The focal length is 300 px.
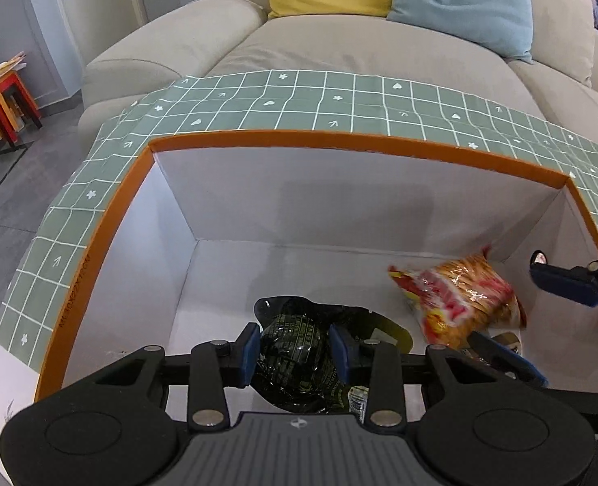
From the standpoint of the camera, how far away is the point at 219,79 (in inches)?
18.90

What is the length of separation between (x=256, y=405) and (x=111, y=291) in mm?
117

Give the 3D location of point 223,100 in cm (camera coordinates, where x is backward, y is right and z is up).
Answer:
(-42.7, -11.6, 22.4)

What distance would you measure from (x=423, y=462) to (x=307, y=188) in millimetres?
177

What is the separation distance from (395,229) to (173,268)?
6.89 inches

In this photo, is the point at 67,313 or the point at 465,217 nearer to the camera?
the point at 67,313

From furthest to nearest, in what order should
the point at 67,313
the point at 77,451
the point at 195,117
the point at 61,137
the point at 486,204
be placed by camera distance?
1. the point at 61,137
2. the point at 195,117
3. the point at 486,204
4. the point at 67,313
5. the point at 77,451

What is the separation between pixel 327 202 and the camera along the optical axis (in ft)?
0.691

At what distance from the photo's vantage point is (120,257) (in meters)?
0.155

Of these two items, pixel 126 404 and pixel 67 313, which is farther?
pixel 67 313

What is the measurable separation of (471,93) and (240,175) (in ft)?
1.577

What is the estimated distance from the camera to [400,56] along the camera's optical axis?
1.648ft

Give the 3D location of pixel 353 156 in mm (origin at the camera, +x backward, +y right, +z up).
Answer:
(-175, 33, 52)

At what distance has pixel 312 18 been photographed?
687 millimetres

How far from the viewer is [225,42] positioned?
61.1cm

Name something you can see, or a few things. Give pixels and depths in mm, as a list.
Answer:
- beige sofa [358,64]: 474 mm
- dark crinkly packet [293,344]: 139 mm
- orange-rimmed box [337,143]: 170 mm

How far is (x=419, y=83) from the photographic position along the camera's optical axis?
0.443 meters

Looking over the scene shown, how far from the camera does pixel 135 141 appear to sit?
378 mm
